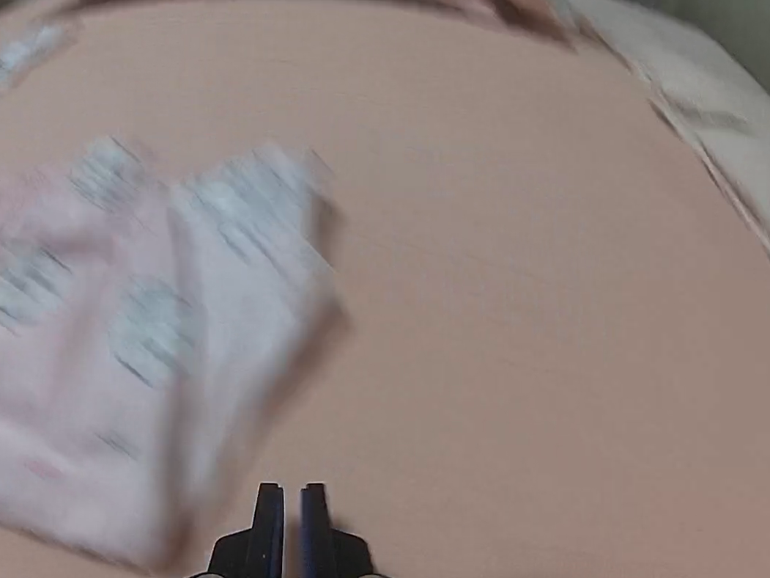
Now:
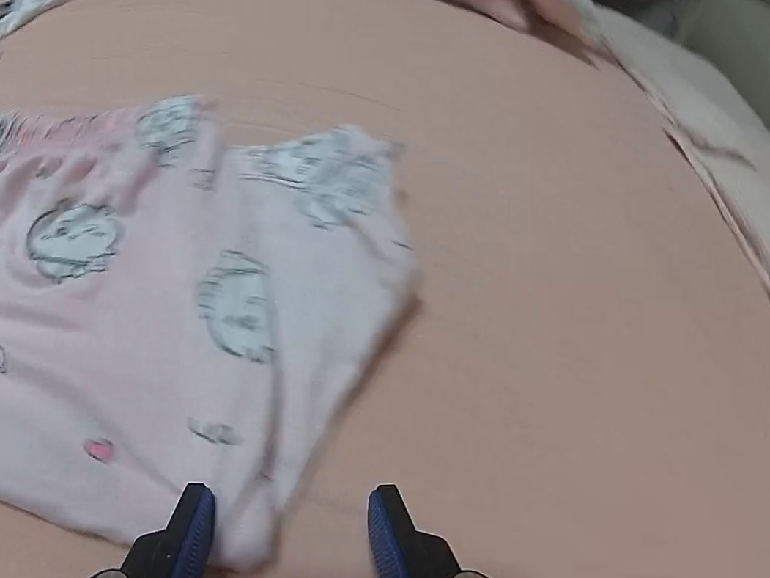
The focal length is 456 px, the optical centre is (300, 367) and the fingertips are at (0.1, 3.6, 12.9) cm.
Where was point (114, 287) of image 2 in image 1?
[54, 327]
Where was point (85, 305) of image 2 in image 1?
[31, 345]
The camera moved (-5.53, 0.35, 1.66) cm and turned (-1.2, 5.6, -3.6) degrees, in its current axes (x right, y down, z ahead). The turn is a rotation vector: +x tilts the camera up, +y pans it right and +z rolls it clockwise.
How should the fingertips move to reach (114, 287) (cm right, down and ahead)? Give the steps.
Same point in image 1: (54, 327)
Lens distortion: too large to triangulate
Depth ≈ 15.3 cm
Right of the camera ≈ -6.7 cm
Down from the camera ≈ -2.9 cm
From the fingertips = (right, down, depth) − fingertips = (-6.7, -2.9, 15.3) − (0.1, 3.6, 12.9) = (-6.8, -6.5, 2.4) cm
Between the fingers? no
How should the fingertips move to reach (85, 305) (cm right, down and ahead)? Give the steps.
Same point in image 1: (31, 345)
Lens distortion: too large to triangulate
Depth ≈ 14.8 cm
Right of the camera ≈ -7.7 cm
Down from the camera ≈ -2.2 cm
From the fingertips = (right, down, depth) − fingertips = (-7.7, -2.2, 14.8) − (0.1, 3.6, 12.9) = (-7.8, -5.8, 1.9) cm
Between the fingers? no
